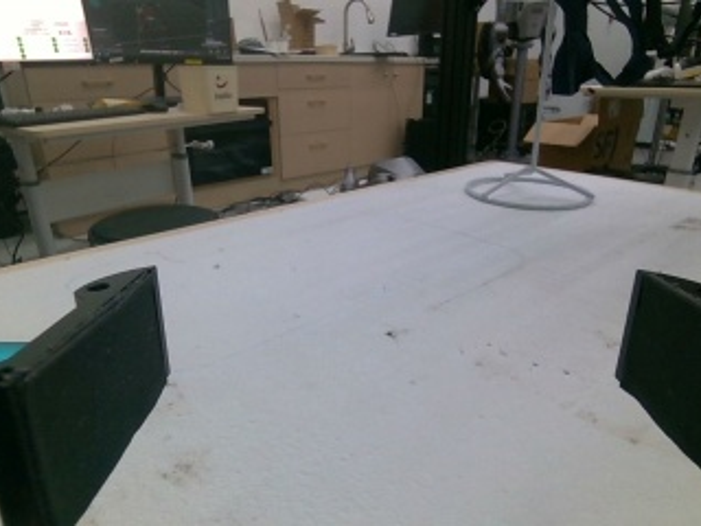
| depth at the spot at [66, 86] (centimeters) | 214.8 |
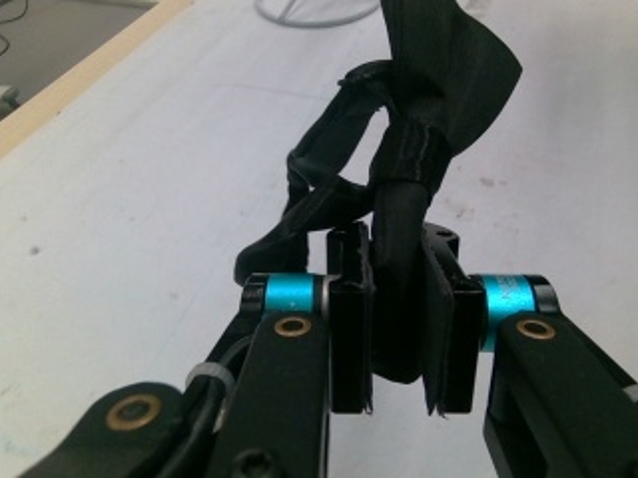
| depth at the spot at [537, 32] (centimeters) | 37.7 |
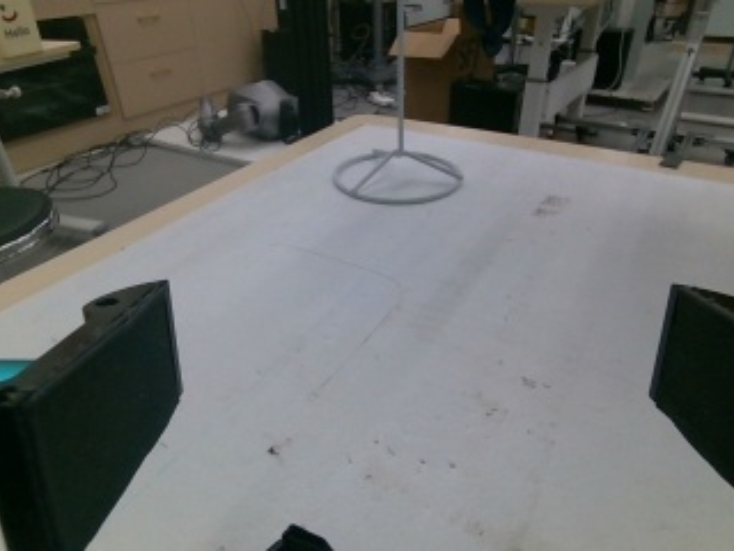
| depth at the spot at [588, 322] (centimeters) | 32.8 |
